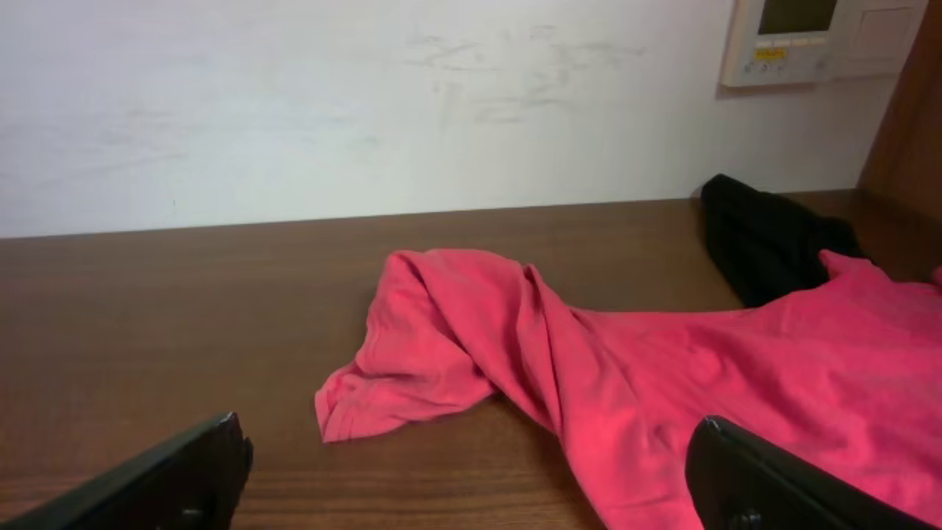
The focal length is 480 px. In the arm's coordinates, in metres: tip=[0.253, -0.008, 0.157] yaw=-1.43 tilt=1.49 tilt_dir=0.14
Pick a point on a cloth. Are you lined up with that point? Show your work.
Cloth: pixel (816, 367)
Going straight down, the gripper lands: below the image
Error right in the image ≈ 0.216 m
Error up in the image ≈ 0.167 m
Image right, in the arm's axes = (cos(yaw), sin(yaw)) = (cos(-1.43), sin(-1.43)) = (0.140, -0.990)
Image up, in the arm's axes = (-sin(yaw), cos(yaw)) = (0.990, 0.140)
Move = error right × image right + error up × image up = 0.216 × (0.140, -0.990) + 0.167 × (0.990, 0.140) = (0.196, -0.190) m
Goal = tip + move = (0.253, -0.008) + (0.196, -0.190) = (0.449, -0.198) m
Length of the move = √(0.196² + (-0.190)²) = 0.273 m
Lined up (within 0.02 m)? 0.273 ≥ 0.02, so no
